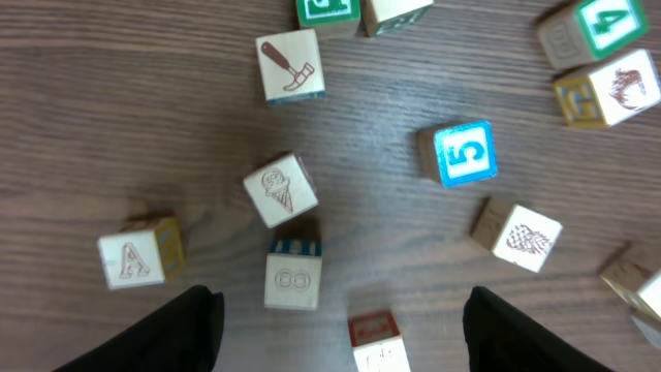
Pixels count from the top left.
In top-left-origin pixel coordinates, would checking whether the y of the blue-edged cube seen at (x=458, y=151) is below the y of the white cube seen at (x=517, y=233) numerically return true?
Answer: Yes.
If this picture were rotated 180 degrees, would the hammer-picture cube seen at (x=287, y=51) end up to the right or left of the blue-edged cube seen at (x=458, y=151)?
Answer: Right.
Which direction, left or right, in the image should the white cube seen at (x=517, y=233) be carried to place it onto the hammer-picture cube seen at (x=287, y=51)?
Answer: Left.
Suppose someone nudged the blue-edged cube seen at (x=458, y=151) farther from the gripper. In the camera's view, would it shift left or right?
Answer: Right.
